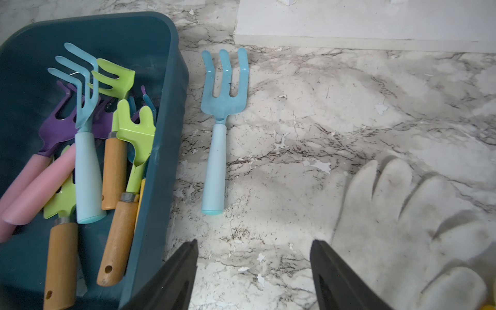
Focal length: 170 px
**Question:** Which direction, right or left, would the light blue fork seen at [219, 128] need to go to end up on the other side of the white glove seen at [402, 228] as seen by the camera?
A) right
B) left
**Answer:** A) right

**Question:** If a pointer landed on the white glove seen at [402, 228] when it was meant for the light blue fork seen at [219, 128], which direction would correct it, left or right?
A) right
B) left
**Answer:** B) left

